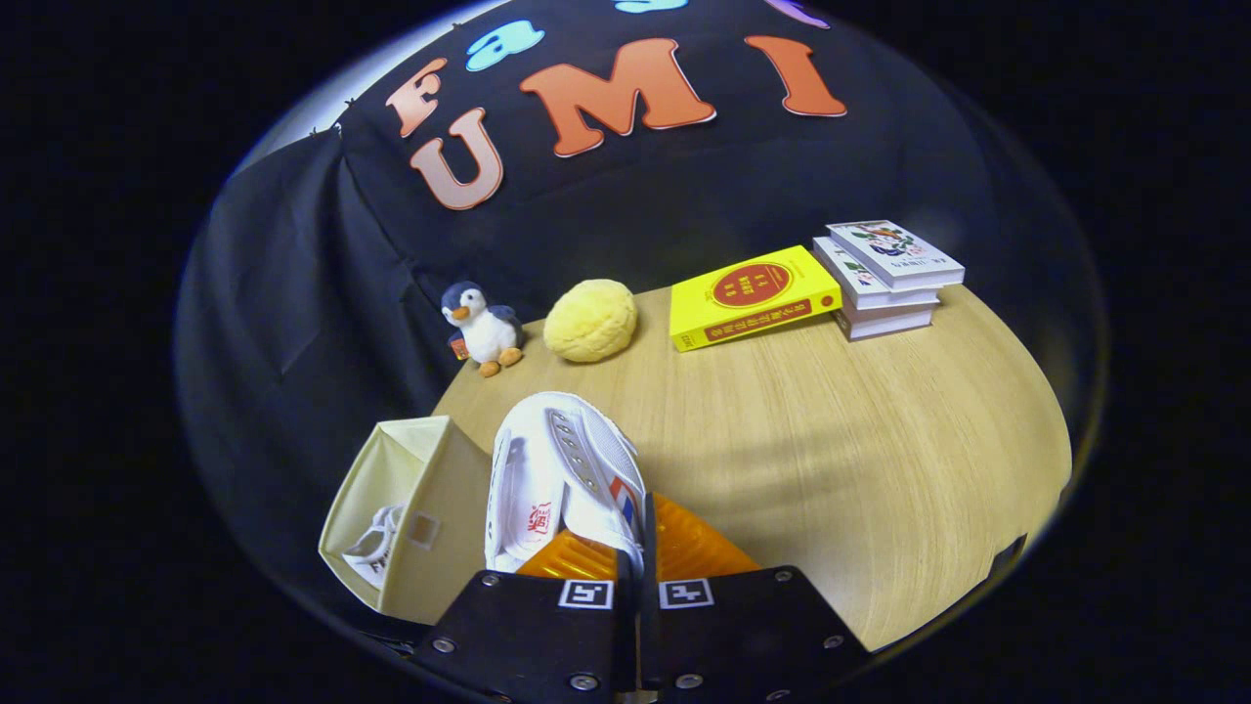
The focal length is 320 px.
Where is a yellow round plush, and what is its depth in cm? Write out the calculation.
Position in the image: (590, 321)
Endpoints: (545, 321), (637, 321)
Size in the image = 637 - 545 = 92 px
Actual size ~ 15.0 cm
Distance from the camera = focal length * actual size / size in the image = 320 * 15.0 / 92 = 52.2 cm
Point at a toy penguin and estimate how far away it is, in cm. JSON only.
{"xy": [483, 328], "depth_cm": 59.7}
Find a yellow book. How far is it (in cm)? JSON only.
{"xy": [753, 297], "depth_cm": 44.5}
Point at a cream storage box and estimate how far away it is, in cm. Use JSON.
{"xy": [430, 499], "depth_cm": 20.6}
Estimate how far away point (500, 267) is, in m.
0.792
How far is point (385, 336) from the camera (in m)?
0.805
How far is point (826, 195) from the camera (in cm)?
48.4
